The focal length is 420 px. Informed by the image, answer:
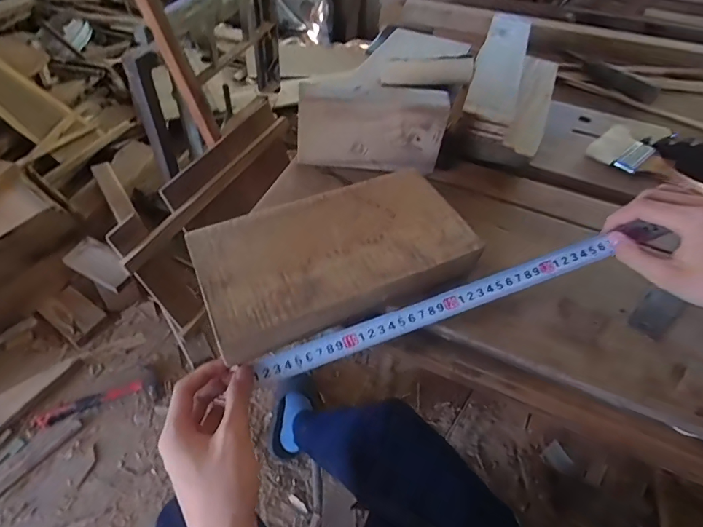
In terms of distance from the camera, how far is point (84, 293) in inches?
55.19

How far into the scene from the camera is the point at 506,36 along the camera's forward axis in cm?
68.1

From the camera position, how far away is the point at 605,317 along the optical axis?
0.430m

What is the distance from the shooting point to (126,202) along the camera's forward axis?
1558 millimetres

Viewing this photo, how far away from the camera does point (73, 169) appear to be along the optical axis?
1.731 m

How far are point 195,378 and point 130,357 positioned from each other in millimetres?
1152

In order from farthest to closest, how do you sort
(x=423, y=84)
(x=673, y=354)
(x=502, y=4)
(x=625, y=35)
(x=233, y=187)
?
1. (x=233, y=187)
2. (x=502, y=4)
3. (x=625, y=35)
4. (x=423, y=84)
5. (x=673, y=354)

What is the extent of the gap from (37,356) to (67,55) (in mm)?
1713

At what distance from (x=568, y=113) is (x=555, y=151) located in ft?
0.399

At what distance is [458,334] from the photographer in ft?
1.324

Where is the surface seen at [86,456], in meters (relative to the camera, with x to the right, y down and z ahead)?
(-0.727, 0.529, 1.096)

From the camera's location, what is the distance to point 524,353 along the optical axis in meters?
0.395

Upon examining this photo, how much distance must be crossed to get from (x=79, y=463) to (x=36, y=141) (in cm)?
139.2

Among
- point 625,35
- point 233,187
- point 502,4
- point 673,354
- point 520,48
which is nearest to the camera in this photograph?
point 673,354

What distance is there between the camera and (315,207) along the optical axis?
1.413ft

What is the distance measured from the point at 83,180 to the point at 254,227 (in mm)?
1766

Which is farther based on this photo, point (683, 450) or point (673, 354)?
point (673, 354)

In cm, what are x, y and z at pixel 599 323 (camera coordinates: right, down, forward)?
(23.6, 5.8, 42.6)

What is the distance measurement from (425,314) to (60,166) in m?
1.918

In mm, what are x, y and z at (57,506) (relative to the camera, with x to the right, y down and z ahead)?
(-760, 628, 1029)

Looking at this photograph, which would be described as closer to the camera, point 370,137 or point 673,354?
point 673,354

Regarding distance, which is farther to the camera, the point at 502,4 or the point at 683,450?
the point at 502,4

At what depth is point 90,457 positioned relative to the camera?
109.8 cm
